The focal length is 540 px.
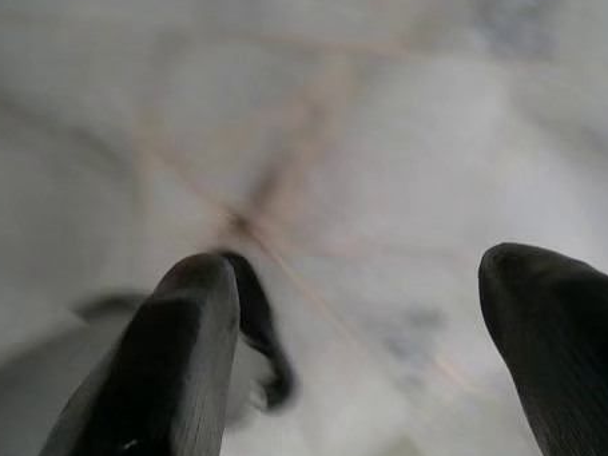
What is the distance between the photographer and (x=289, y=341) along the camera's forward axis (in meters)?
0.655

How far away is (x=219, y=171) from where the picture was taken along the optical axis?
2.144 ft

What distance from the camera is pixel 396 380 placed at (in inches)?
25.67

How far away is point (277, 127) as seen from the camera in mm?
647

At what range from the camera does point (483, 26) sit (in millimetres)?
637

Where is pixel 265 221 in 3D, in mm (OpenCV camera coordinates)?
(-47, -8, 650)

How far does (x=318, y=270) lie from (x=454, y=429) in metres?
0.254

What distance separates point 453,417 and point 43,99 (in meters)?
0.760

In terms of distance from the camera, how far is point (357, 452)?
0.657 meters

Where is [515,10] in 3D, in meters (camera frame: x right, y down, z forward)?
(0.251, -0.259, 0.639)

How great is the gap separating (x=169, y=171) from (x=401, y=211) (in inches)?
11.40

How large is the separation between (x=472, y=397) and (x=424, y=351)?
8.1cm

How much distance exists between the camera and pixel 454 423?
0.651m

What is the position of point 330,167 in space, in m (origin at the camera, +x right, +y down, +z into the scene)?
(0.032, -0.072, 0.645)

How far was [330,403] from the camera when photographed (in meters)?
0.656

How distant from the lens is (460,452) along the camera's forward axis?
2.139 ft

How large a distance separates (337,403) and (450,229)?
0.825 ft

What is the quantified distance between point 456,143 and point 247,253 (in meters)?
0.282
